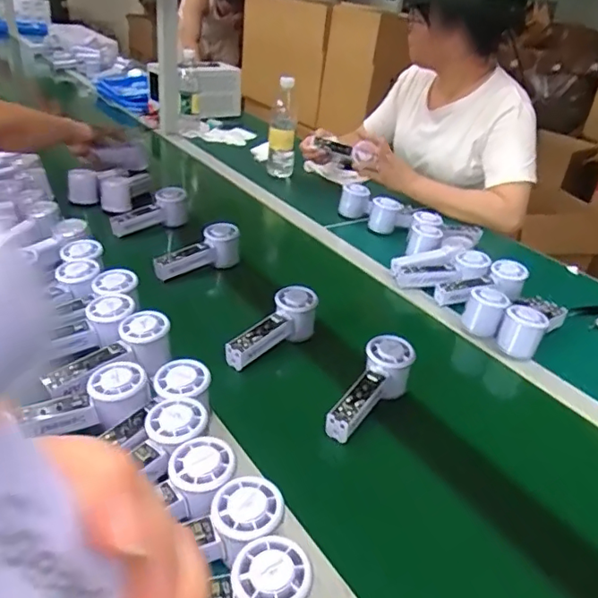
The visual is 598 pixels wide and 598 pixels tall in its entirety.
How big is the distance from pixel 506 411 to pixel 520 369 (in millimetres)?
107

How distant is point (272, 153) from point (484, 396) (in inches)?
30.24

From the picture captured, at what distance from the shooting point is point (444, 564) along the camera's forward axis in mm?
872

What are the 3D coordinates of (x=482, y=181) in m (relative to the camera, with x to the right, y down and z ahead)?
(0.435, -0.278, 1.294)

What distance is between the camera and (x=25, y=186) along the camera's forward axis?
2.922 feet

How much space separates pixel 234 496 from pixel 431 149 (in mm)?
1120

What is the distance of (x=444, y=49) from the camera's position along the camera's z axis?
125.1 centimetres

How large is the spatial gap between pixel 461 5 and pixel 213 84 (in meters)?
0.79

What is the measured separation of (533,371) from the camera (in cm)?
77.2

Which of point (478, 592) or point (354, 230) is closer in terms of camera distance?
point (478, 592)

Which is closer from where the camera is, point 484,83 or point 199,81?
point 484,83

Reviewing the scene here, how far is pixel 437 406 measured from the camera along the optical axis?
3.062ft

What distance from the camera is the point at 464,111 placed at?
4.204ft

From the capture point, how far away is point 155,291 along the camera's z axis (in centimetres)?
85.4

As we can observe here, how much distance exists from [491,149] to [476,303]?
1.921 ft

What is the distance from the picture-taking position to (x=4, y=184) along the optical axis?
0.86m

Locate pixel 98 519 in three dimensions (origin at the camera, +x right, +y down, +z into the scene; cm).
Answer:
(-4.5, 4.9, 12.2)

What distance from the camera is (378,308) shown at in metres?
0.94

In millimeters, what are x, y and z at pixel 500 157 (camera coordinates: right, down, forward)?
(462, -324, 1252)

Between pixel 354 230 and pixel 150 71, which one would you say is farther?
pixel 150 71

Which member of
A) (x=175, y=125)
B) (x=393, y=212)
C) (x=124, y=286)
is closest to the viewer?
(x=124, y=286)

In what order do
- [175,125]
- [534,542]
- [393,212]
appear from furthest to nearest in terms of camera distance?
1. [175,125]
2. [393,212]
3. [534,542]

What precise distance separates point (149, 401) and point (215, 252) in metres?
0.39
